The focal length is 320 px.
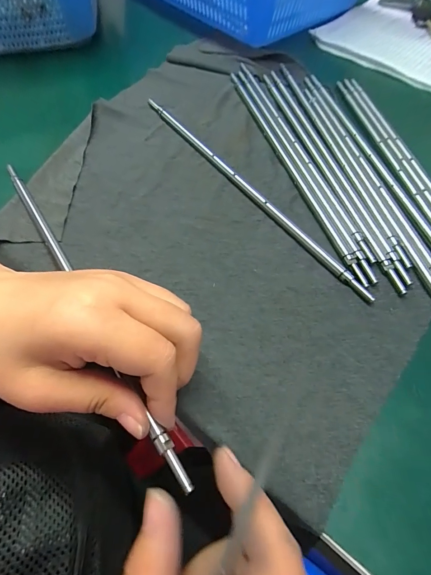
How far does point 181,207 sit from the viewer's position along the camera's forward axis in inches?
10.26

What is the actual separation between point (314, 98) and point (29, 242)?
30.3 centimetres

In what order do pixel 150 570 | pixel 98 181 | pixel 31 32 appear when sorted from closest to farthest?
pixel 150 570 < pixel 98 181 < pixel 31 32

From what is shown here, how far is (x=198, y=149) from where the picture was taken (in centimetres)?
29.6

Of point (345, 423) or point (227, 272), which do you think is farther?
point (227, 272)

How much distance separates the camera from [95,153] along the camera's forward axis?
288 millimetres

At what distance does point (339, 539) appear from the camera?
155 mm

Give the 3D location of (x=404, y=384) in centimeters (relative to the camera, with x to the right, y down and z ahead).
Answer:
(11.2, 5.8, 19.2)

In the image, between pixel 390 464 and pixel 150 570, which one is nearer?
pixel 150 570

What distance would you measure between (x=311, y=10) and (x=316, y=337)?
1.386 feet

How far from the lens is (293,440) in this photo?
176 mm

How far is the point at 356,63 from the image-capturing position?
370mm

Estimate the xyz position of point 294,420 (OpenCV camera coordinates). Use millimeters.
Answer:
(45, 75, 181)

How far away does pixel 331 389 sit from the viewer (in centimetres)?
19.1

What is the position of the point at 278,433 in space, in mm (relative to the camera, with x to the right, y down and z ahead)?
(35, 81, 178)

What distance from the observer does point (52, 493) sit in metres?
0.226

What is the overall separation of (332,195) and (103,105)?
0.237 metres

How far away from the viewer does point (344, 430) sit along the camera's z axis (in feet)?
0.588

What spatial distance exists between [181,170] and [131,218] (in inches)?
2.71

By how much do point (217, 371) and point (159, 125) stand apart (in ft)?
0.808

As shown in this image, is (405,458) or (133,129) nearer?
(405,458)

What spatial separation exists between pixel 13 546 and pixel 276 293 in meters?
0.233

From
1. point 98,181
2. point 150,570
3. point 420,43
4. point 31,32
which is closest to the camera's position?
point 150,570
